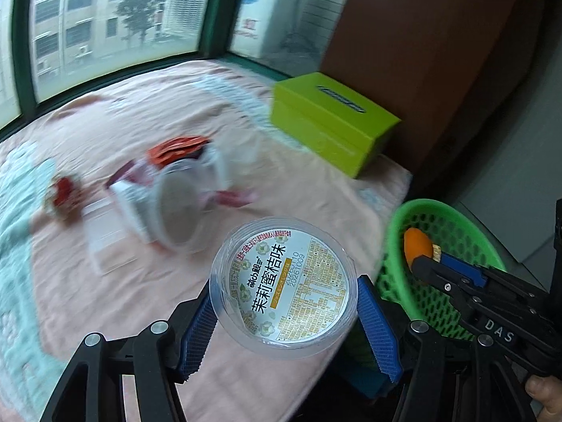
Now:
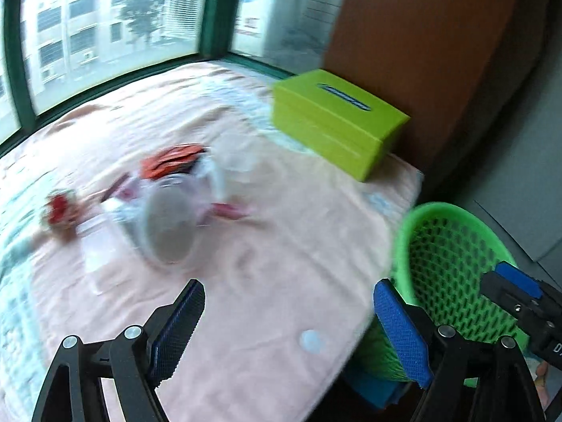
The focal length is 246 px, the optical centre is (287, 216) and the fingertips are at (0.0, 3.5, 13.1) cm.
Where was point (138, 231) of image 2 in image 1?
[148, 211]
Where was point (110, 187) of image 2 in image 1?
[115, 173]
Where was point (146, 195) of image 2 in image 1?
[155, 180]
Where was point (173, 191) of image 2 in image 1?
[181, 177]
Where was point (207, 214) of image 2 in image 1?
[210, 201]
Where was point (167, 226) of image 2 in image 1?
[174, 209]
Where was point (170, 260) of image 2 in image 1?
[176, 242]
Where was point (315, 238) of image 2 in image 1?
[311, 227]
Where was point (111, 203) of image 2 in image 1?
[119, 186]
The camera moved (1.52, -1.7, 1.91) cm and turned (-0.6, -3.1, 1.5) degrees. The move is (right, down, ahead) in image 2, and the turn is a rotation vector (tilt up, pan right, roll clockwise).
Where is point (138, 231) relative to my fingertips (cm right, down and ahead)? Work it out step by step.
Match in image 1: (148, 211)
Lens distortion: too large to triangulate
Estimated depth: about 18.5 cm
Right of the camera: about -12.9 cm
Down from the camera: about 1.3 cm
From the fingertips = (right, down, depth) - fingertips = (-12.9, 1.3, 18.5) - (0.0, 3.5, 13.1) = (-12.9, -2.2, 5.4) cm
If I closed now, would that point be between the fingertips? no
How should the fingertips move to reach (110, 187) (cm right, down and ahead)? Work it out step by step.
Match in image 1: (115, 173)
Lens distortion: too large to triangulate
Estimated depth: about 25.6 cm
Right of the camera: about -22.9 cm
Down from the camera: about -3.7 cm
From the fingertips = (right, down, depth) - fingertips = (-22.9, -3.7, 25.6) - (0.0, 3.5, 13.1) = (-22.9, -7.2, 12.5) cm
If I closed now, would that point be between the fingertips? no
